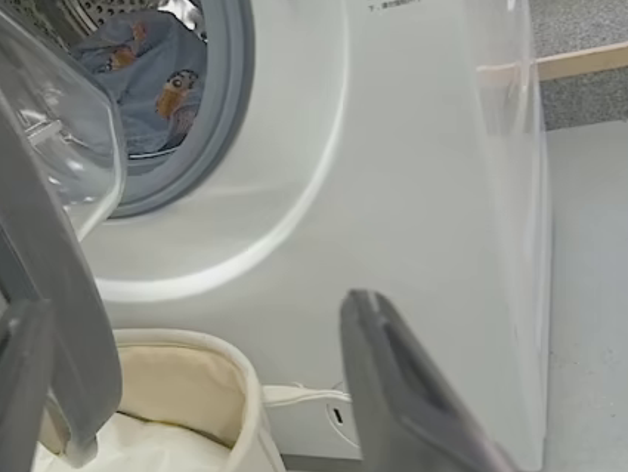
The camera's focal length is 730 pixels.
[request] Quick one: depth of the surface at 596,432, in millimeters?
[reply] Somewhere near 687 millimeters.
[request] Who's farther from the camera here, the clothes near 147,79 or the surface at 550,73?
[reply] The surface at 550,73 is further.
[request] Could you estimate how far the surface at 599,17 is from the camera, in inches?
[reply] Somewhere near 45.2 inches.
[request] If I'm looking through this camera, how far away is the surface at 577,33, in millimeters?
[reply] It's about 1122 millimeters away.
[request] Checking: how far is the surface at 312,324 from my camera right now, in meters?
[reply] 0.593 meters.
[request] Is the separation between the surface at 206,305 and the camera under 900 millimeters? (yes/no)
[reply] yes
